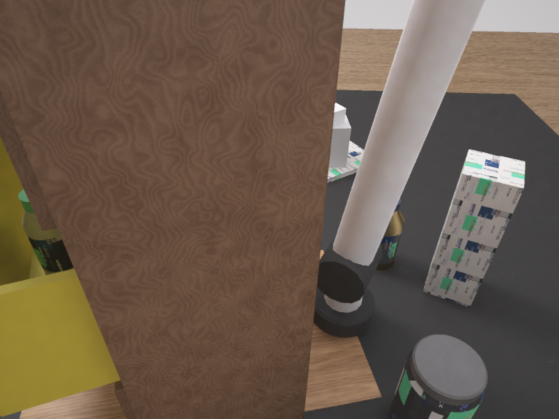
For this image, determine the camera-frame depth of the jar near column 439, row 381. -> 15.6 in.
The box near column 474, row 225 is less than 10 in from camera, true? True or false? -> False.
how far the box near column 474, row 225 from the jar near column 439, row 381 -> 9.3 in.
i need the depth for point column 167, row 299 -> 11.3 in.
